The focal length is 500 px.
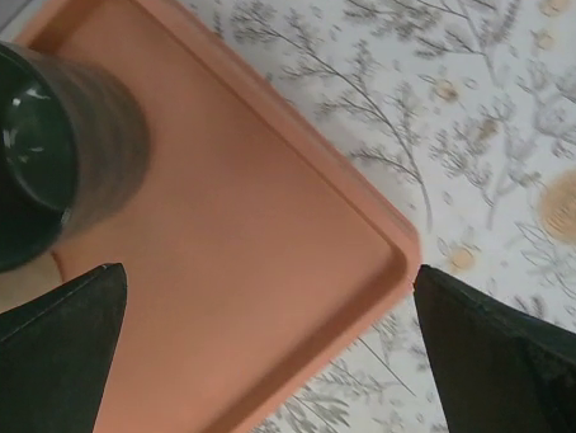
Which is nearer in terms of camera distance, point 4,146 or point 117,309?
point 117,309

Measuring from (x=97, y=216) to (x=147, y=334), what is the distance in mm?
96

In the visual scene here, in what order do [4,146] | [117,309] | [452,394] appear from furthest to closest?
[4,146]
[117,309]
[452,394]

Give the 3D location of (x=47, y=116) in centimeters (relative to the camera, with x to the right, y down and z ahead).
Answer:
(-12.1, -5.1, 24.7)

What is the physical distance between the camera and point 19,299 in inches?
9.17

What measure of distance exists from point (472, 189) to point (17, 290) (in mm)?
240

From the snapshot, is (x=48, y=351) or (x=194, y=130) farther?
(x=194, y=130)

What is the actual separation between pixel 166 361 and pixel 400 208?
0.160 meters

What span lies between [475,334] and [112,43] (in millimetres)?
226

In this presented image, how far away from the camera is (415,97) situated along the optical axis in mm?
267

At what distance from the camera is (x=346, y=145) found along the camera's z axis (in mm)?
274

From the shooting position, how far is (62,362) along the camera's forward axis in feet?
0.346

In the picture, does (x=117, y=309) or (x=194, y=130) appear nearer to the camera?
(x=117, y=309)

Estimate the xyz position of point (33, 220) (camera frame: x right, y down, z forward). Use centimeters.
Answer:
(-12.5, 0.2, 24.1)

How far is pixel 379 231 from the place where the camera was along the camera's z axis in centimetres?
26.3

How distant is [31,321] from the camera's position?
0.314 ft

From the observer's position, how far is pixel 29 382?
92 millimetres

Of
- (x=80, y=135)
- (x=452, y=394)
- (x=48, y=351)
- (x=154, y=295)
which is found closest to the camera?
(x=48, y=351)

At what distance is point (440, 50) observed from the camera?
0.860ft

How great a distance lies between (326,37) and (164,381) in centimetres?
21.5

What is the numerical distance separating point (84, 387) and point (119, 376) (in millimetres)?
189

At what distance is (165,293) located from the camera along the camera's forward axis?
28.0 centimetres

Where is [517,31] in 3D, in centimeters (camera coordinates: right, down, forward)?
(11.8, -9.5, 25.8)
